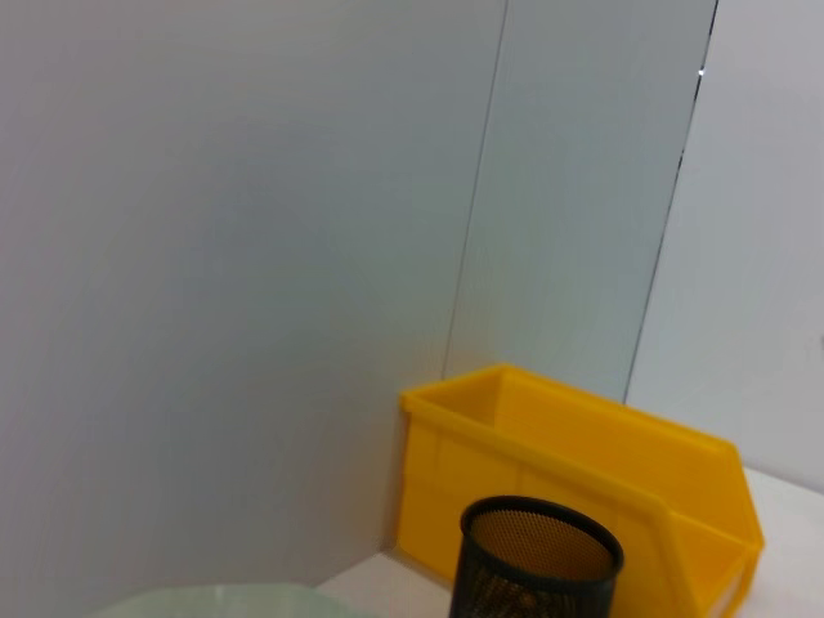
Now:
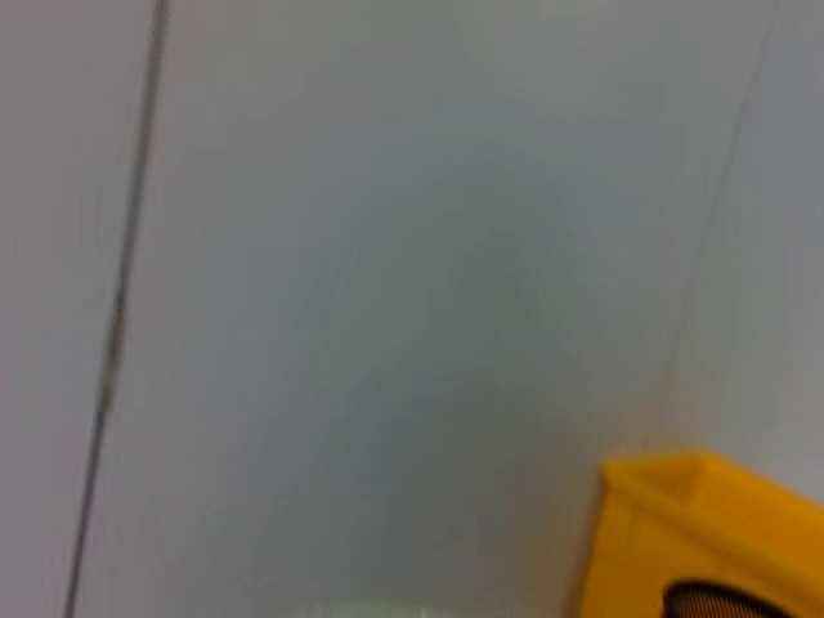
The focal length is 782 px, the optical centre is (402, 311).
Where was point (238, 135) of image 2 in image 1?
out of view
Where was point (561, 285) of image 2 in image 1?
[329, 217]
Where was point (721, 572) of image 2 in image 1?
[520, 482]
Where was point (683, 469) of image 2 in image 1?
[483, 383]
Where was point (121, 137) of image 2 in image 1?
out of view
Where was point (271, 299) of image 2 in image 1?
out of view
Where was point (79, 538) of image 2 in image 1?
out of view
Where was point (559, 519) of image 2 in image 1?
[363, 456]
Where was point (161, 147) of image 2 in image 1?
out of view
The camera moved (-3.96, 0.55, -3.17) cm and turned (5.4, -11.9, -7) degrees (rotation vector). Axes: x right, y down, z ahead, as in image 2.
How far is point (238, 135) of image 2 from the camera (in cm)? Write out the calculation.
Same point in image 1: out of view, so can't triangulate
Depth by eye ≈ 30.3 cm
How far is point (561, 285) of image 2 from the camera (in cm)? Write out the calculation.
Same point in image 1: (329, 217)
Lens distortion: small
With the camera's turn undone = (329, 217) rotated by (-5.4, 11.9, 7) degrees = (499, 293)
Parallax in x = 499 − 561 = -62 px
Pixels from centre = 499 − 402 = 97 px
Depth = (focal length × move right − pixels from centre × move ahead) ÷ parallax = (782 × (-3.96) − 97 × (-3.17)) ÷ (-62) = (-3096.72 − (-307.49)) ÷ (-62) = -2789.23 ÷ (-62) = 45.0 cm
